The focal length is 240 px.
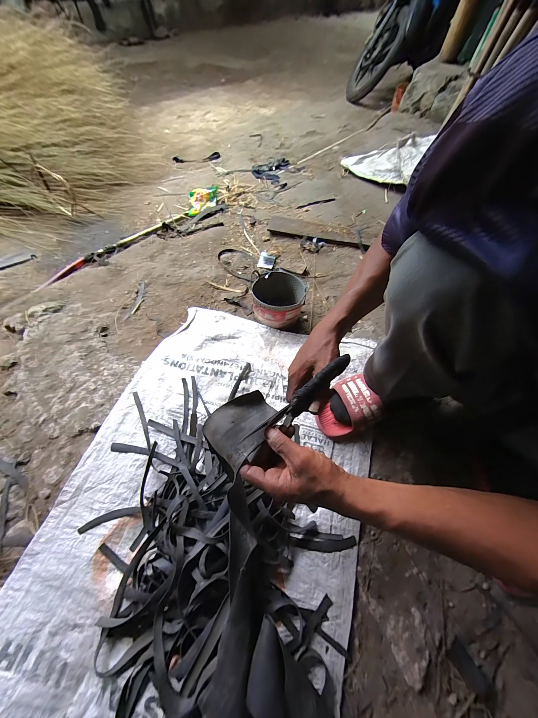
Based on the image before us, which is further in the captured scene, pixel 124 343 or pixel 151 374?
pixel 124 343

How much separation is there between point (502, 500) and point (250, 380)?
45.5cm

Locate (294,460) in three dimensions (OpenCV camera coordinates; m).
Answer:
(0.031, 0.126, 0.296)

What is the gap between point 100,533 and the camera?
438 mm

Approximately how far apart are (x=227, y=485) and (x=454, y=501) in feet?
1.149

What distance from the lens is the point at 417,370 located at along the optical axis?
0.333m

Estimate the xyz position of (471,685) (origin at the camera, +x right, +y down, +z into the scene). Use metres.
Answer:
(0.309, 0.498, 0.366)

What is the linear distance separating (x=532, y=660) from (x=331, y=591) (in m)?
0.326

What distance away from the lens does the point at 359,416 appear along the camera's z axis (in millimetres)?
485

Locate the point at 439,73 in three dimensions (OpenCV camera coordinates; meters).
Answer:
(0.974, -1.628, 1.368)

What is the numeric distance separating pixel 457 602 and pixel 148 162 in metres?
1.958

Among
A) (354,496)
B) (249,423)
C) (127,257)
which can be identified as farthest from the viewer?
(127,257)

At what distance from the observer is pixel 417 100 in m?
1.480

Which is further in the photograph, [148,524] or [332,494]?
[148,524]

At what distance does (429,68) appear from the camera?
1.386 meters

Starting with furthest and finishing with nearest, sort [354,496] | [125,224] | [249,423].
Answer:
[125,224] > [249,423] > [354,496]

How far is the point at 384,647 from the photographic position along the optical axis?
378 millimetres

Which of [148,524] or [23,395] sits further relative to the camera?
[23,395]

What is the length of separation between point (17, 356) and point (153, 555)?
0.580 meters

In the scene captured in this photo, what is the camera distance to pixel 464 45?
1.366 metres

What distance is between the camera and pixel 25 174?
90.3cm

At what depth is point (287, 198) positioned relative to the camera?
111.0cm

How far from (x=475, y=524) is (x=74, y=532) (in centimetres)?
61.5
